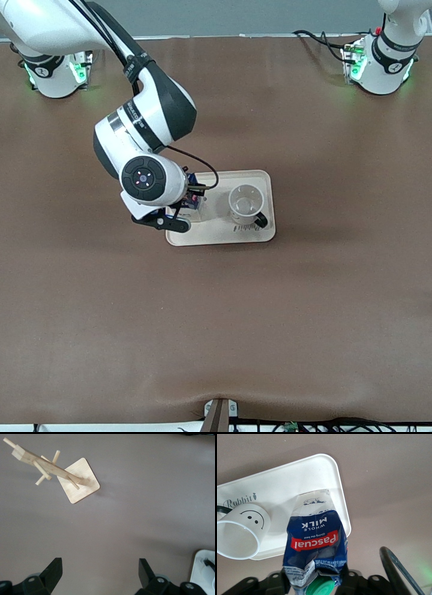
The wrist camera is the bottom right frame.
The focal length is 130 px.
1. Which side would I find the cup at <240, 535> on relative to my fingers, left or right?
Left
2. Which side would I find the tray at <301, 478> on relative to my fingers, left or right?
Left
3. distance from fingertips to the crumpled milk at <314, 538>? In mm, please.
About 37 millimeters
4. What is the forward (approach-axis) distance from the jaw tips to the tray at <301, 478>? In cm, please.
About 12.4 centimeters
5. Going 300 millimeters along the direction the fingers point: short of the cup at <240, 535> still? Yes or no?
No
